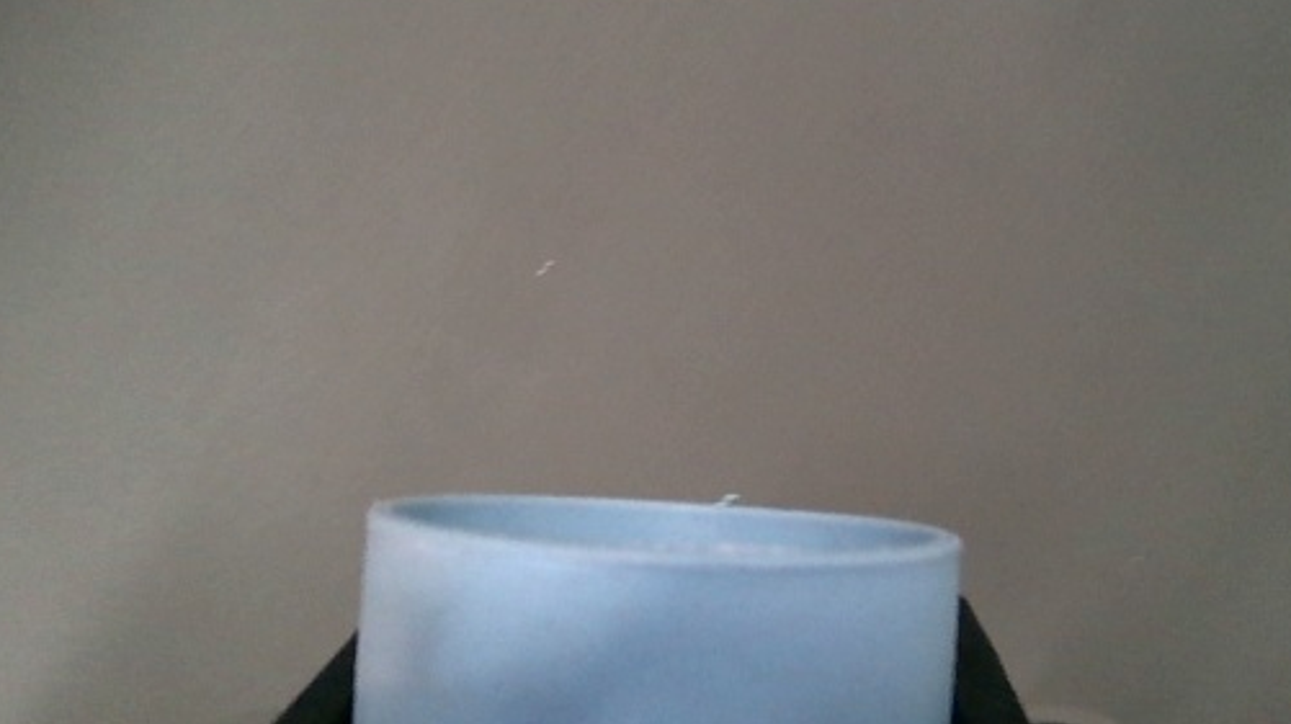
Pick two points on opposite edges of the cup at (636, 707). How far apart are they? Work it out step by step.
Actual size: about 6.8 cm
Opposite edges: (356, 699), (946, 717)
Apparent size = sqrt((946 - 356)^2 + (717 - 699)^2) = 590 px
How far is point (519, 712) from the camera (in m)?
0.098
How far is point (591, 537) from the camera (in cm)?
16.4
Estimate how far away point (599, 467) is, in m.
0.528
